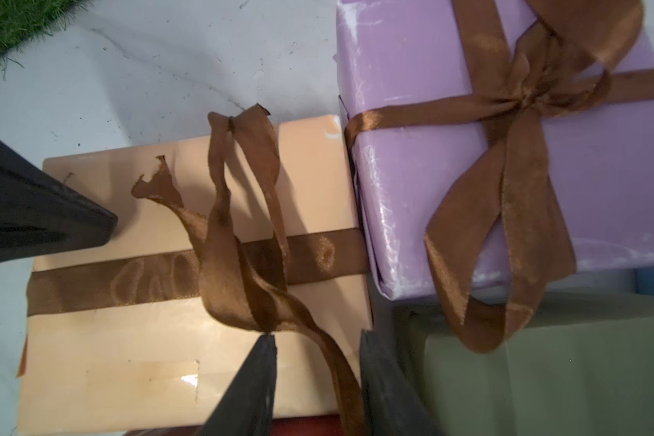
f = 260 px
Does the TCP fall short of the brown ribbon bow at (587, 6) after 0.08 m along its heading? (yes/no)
No.
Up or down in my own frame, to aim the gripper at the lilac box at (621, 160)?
It's up.
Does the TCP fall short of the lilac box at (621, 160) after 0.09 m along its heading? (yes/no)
No.
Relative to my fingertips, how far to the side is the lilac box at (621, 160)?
Looks like 4.8 in right.
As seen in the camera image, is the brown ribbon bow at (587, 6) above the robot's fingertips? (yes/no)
Yes.
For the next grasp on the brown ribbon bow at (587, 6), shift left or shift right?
Right, I think.
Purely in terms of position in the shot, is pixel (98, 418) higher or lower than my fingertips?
In the shot, pixel (98, 418) appears lower than the fingertips.
